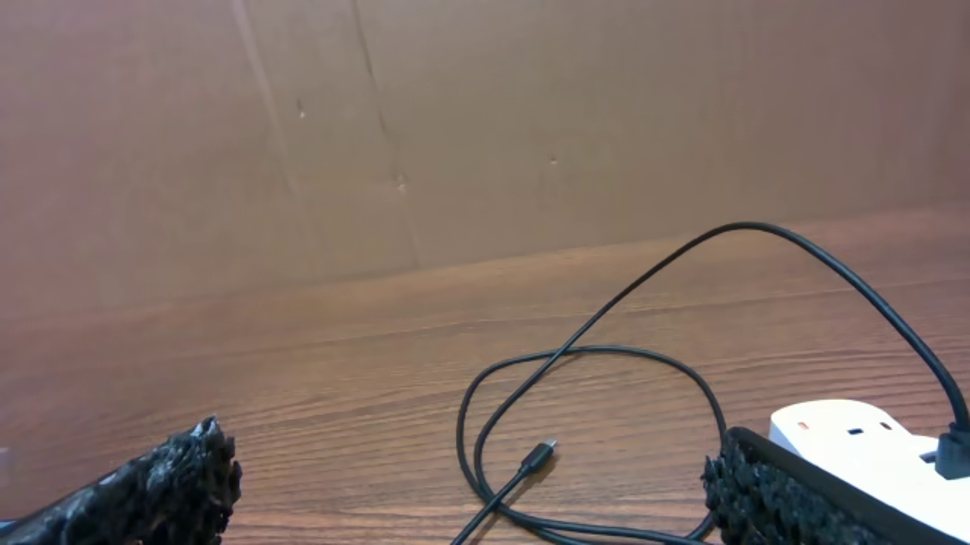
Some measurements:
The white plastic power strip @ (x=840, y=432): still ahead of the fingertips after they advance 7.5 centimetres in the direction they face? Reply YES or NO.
YES
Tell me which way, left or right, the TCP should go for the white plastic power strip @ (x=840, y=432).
right
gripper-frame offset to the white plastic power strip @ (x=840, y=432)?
20.2 centimetres right, then 12.6 centimetres down, then 14.2 centimetres forward
